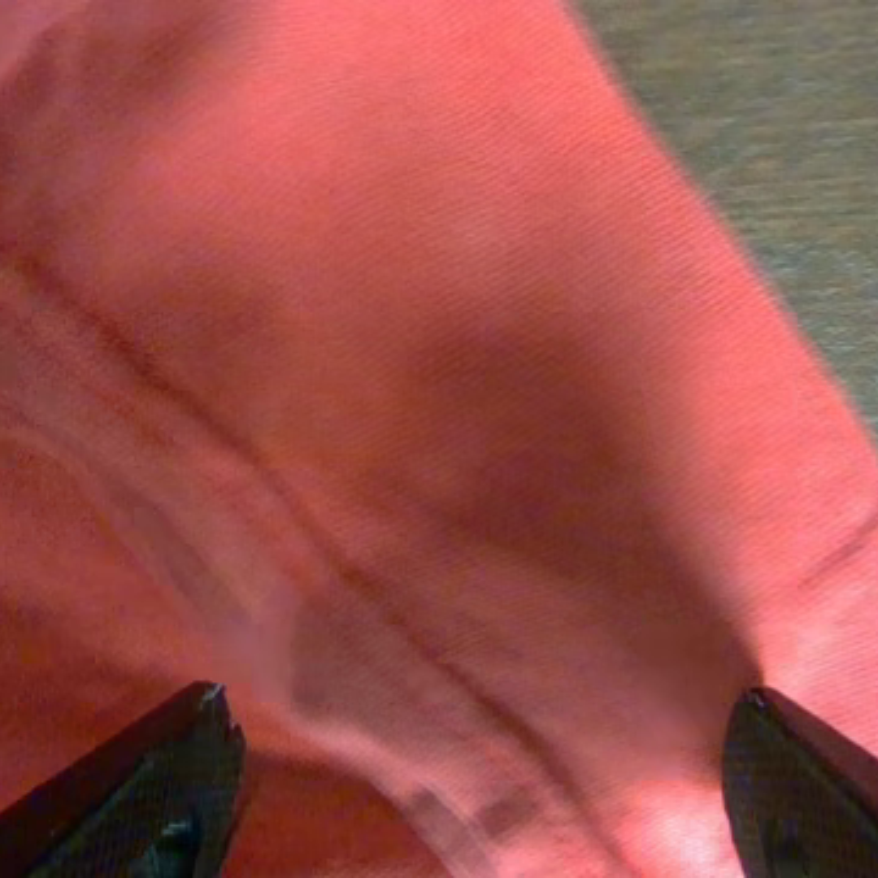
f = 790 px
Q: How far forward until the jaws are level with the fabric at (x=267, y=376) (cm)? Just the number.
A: 3.1
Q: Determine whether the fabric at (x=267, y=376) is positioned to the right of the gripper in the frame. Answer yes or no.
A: no
